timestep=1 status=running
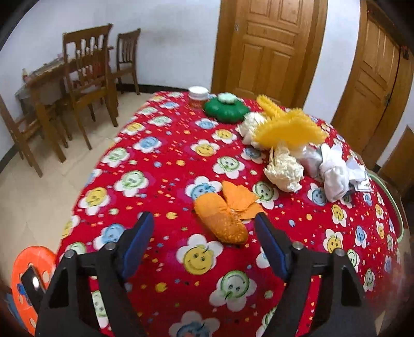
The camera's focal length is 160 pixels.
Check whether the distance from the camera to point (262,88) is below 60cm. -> No
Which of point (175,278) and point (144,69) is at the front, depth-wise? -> Point (175,278)
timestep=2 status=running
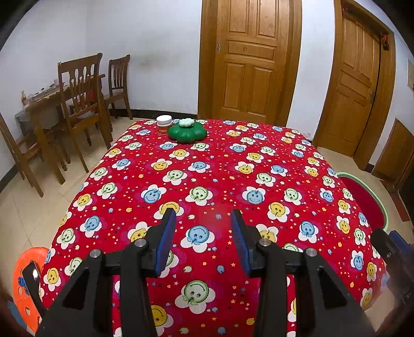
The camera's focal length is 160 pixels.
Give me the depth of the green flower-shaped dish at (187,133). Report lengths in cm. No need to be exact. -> 36cm
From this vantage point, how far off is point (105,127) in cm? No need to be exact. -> 125cm
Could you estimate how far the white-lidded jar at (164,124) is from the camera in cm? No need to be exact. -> 38cm
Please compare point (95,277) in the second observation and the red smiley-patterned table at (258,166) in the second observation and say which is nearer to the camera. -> Point (95,277) in the second observation
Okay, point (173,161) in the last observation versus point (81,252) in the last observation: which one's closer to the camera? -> Point (81,252) in the last observation
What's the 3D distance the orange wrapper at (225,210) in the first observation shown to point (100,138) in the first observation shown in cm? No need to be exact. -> 143cm
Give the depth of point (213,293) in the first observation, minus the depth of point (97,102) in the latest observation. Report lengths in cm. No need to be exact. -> -91cm
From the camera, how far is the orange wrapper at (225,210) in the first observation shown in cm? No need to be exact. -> 14cm
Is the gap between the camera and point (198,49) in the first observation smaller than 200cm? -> Yes
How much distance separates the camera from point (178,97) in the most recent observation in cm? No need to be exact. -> 168cm
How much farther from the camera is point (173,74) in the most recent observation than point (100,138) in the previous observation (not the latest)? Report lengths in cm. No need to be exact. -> 36cm
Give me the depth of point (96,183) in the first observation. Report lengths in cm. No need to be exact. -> 17cm
